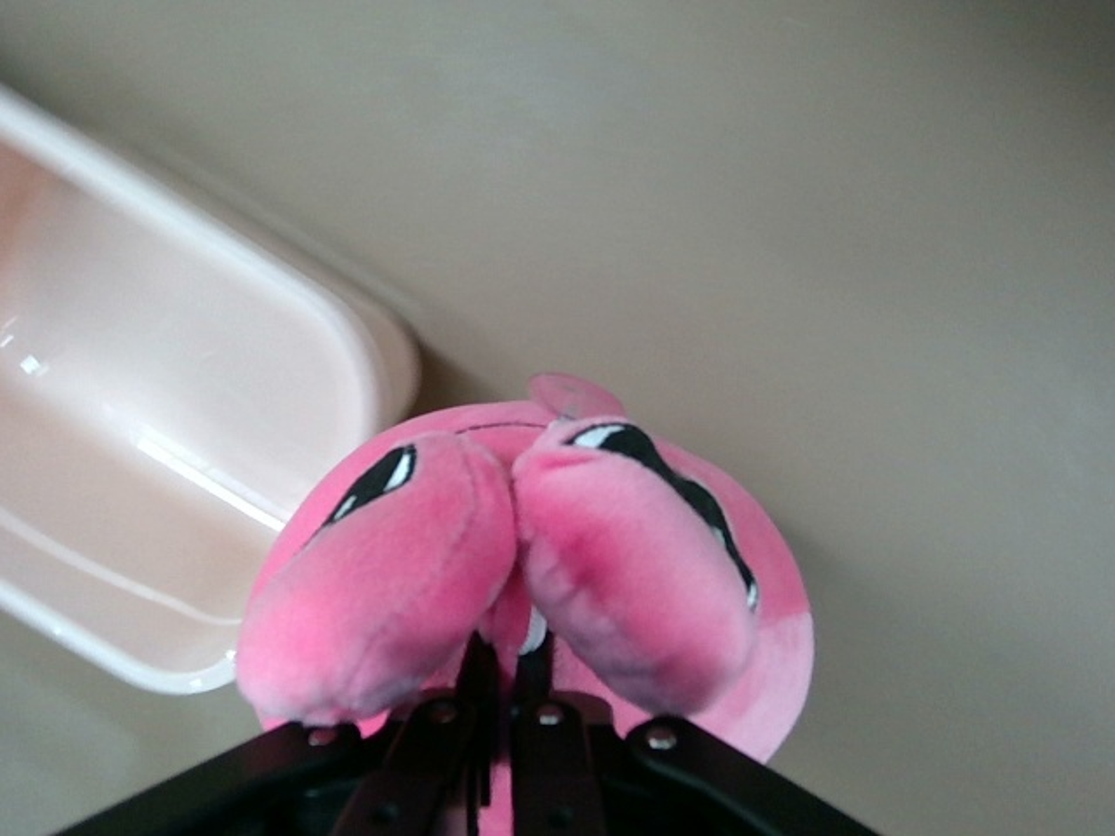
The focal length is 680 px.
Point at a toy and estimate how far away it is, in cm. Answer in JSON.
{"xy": [513, 521], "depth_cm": 13.3}
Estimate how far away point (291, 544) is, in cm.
18.8
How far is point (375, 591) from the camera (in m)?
0.114
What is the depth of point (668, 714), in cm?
11.5
